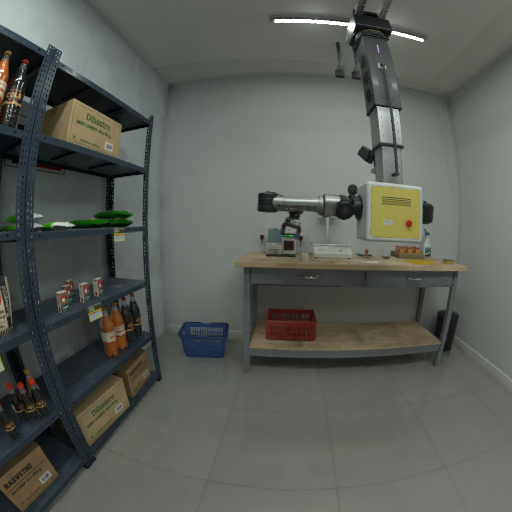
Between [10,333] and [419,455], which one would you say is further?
[419,455]

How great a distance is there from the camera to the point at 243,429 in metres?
1.213

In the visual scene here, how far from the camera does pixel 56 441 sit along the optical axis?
757 mm

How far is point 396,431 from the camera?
106.2 centimetres

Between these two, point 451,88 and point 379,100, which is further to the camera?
point 451,88

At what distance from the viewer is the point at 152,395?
57.14 inches

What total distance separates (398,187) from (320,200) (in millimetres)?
382

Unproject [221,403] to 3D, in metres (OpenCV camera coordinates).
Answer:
(-0.227, 0.970, 1.449)

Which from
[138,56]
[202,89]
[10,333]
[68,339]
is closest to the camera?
[10,333]

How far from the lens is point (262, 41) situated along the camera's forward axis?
5.040ft

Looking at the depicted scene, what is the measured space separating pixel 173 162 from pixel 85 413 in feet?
7.316

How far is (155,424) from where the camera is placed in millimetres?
1176

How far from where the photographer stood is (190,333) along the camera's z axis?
7.396 feet

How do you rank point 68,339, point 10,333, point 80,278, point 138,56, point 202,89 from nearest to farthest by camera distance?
point 10,333
point 68,339
point 80,278
point 138,56
point 202,89

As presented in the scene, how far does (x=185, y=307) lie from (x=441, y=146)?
3.177 meters

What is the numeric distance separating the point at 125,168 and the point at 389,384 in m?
2.386

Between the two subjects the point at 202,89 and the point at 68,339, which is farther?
the point at 202,89

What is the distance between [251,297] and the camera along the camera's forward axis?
237.2cm

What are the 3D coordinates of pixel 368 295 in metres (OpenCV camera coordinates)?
(1.083, 0.380, 2.236)

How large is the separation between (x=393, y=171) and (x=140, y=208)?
194.1 cm

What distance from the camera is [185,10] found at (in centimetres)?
110.4

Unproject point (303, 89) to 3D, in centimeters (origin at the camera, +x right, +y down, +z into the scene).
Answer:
(46.5, -162.8, 205.8)

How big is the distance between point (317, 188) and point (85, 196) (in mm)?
1870
